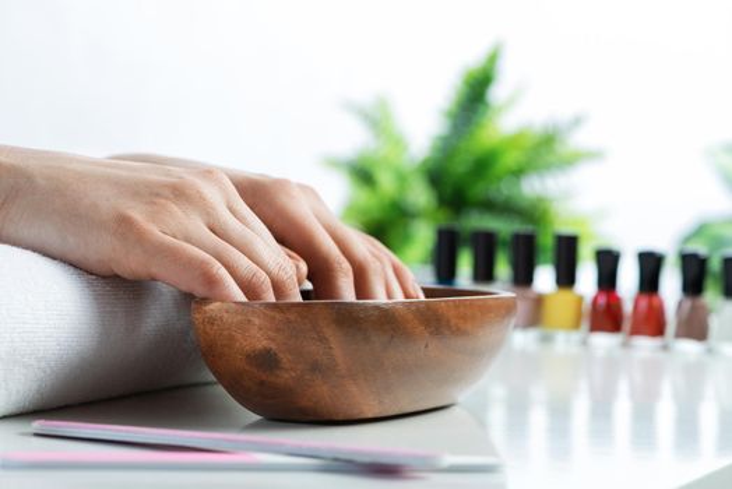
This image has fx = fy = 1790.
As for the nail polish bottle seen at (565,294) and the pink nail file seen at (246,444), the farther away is the nail polish bottle.
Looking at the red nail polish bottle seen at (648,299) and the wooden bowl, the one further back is the red nail polish bottle.
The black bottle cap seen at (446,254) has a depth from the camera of one hundred thirty-eight centimetres.
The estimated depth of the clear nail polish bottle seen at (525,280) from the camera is one hundred thirty-three centimetres.
